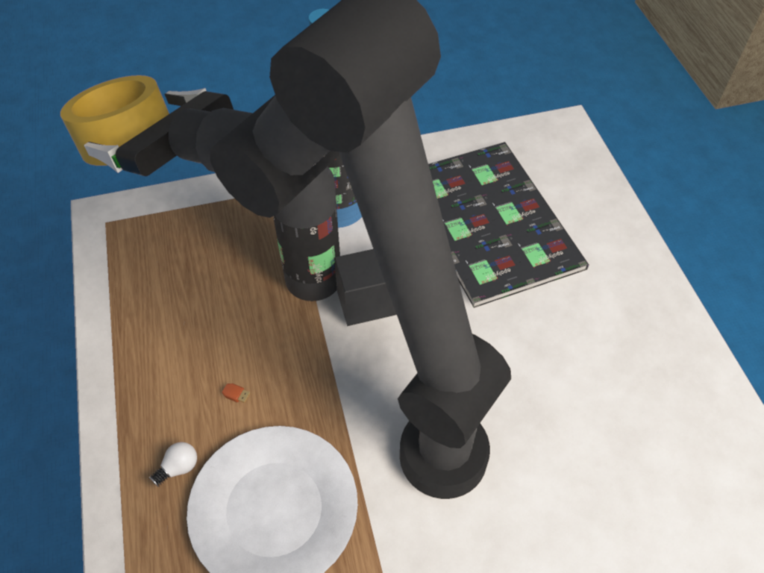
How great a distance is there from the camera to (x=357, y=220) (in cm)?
106.4

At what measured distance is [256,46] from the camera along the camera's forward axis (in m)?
2.73

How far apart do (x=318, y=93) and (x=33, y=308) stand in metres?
1.88

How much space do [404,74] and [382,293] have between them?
47.5cm

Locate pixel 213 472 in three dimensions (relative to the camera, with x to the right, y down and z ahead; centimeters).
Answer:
(-18.7, 20.7, 83.9)

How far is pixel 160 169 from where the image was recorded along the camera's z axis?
238.6cm

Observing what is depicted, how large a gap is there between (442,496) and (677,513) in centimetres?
25.8

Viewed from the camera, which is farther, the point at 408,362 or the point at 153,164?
the point at 408,362

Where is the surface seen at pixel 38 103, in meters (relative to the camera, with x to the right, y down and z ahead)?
(-1.169, -0.623, 2.563)

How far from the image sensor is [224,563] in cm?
78.3

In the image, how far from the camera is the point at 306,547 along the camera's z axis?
2.621ft

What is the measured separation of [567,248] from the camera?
1020 mm

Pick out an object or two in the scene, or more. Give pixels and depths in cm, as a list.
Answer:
- book (500, 226): 104.3 cm

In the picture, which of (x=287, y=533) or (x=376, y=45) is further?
(x=287, y=533)

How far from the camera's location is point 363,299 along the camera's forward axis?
0.92 metres

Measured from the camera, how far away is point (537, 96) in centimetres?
258.1

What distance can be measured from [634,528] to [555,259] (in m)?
0.36

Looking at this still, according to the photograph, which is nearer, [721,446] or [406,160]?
[406,160]
